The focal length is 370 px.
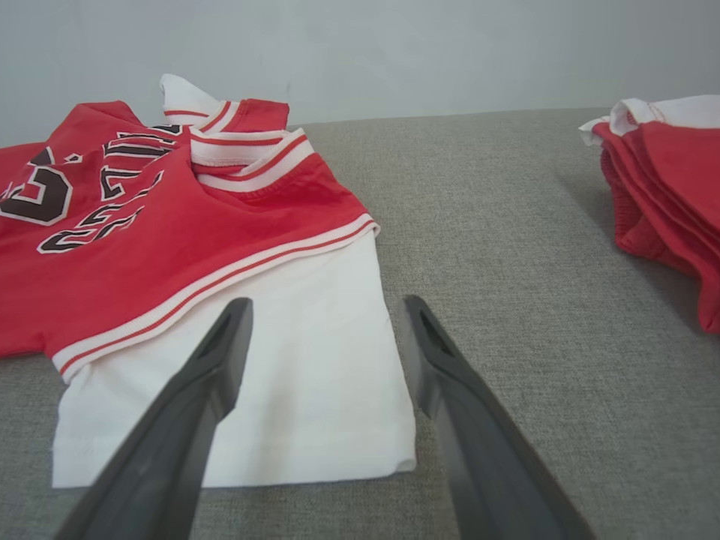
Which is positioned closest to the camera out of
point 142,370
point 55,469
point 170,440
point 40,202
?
point 170,440

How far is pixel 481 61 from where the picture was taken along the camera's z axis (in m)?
0.504

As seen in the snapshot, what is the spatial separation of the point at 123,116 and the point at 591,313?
15.00 inches

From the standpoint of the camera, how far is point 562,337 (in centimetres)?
16.0

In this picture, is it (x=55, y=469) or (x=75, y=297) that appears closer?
(x=55, y=469)

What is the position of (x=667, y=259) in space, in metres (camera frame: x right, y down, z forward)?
(0.148, -0.005, 0.181)

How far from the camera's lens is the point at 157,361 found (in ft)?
0.495

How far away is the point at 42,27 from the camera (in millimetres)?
475

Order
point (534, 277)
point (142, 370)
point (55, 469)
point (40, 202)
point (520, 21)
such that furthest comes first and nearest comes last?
point (520, 21) → point (40, 202) → point (534, 277) → point (142, 370) → point (55, 469)

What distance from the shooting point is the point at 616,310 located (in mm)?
169

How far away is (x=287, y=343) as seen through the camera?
6.27 inches

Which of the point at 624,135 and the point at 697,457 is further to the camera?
the point at 624,135

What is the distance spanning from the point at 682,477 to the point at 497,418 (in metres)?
0.103

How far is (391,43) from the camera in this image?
1.623 feet

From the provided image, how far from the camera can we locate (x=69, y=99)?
1.728 feet

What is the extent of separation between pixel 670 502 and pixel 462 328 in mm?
90

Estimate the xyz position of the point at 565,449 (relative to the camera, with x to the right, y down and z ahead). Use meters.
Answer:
(0.072, 0.063, 0.126)

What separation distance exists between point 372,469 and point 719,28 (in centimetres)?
67.6

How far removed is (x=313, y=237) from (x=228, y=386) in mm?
129

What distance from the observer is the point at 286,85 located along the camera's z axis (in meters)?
0.523

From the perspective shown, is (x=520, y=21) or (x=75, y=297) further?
(x=520, y=21)

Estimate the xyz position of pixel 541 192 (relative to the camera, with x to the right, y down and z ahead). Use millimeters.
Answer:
(115, -49, 243)

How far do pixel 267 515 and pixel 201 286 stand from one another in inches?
4.25
